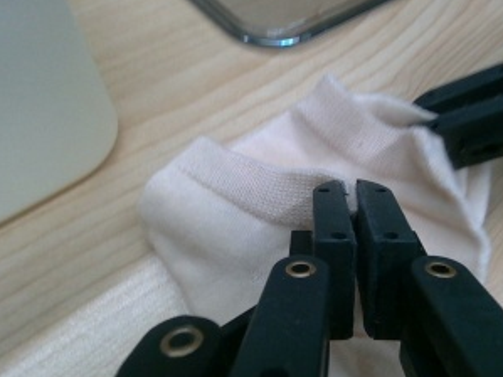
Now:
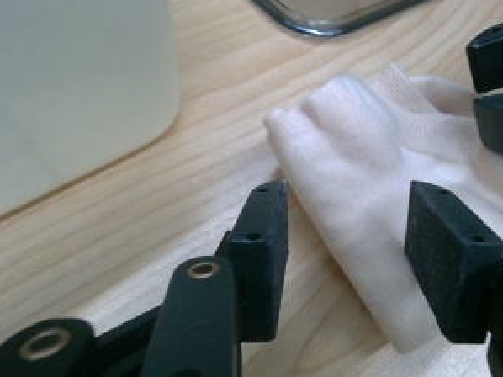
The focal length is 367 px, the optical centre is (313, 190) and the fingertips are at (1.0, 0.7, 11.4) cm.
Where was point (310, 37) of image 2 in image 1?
[264, 49]
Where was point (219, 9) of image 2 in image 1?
[170, 25]
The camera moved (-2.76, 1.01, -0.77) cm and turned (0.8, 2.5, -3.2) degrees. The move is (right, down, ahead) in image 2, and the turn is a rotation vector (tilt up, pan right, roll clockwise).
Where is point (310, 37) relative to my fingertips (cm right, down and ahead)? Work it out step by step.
Same point in image 1: (264, 49)
Lens distortion: small
Without the rotation = (264, 49) rotated by (-0.8, -2.5, 3.2) degrees = (256, 51)
Shift in x = 256 - 310 = -54 px
Pixels from centre = 256 - 313 = -57 px
Depth = (focal length × move right - pixels from centre × move ahead) / shift = (367 × (-2.76) - (-57) × (-0.77)) / (-54) = (-1012.92 - 43.89) / (-54) = -1056.81 / (-54) = 19.6 cm
Right of the camera = (x - centre x) × depth / focal length = (310 - 313) × 19.6 / 367 = -0.2 cm
Down from the camera = (y - centre y) × depth / focal length = (37 - 190) × 19.6 / 367 = -8.2 cm
From the fingertips = (right, down, depth) - fingertips = (-0.2, -8.2, 19.6) - (1.0, 0.7, 11.4) = (-1.2, -8.9, 8.2) cm
Between the fingers? no
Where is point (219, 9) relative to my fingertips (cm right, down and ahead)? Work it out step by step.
Same point in image 1: (170, 25)
Lens distortion: small
Without the rotation = (170, 25) rotated by (-0.8, -2.5, 3.2) degrees = (162, 20)
Shift in x = 162 - 219 = -57 px
Pixels from centre = 162 - 313 = -151 px
Depth = (focal length × move right - pixels from centre × move ahead) / shift = (367 × (-2.76) - (-151) × (-0.77)) / (-57) = (-1012.92 - 116.27) / (-57) = -1129.19 / (-57) = 19.8 cm
Right of the camera = (x - centre x) × depth / focal length = (219 - 313) × 19.8 / 367 = -5.1 cm
Down from the camera = (y - centre y) × depth / focal length = (9 - 190) × 19.8 / 367 = -9.8 cm
From the fingertips = (right, down, depth) - fingertips = (-5.1, -9.8, 19.8) - (1.0, 0.7, 11.4) = (-6.1, -10.5, 8.4) cm
Between the fingers? no
